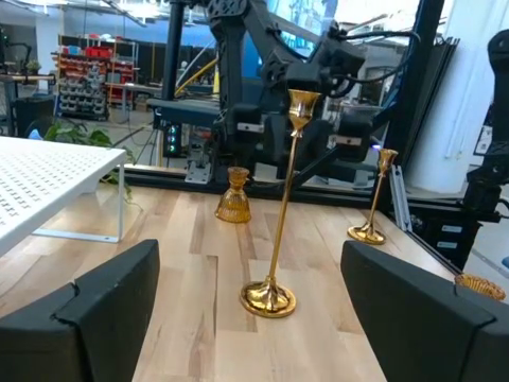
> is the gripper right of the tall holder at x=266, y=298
No
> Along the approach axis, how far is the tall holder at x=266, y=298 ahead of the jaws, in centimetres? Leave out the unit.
25.3
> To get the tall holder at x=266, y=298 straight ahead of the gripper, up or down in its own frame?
down
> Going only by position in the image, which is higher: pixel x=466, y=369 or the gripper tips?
The gripper tips
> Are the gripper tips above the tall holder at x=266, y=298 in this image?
Yes
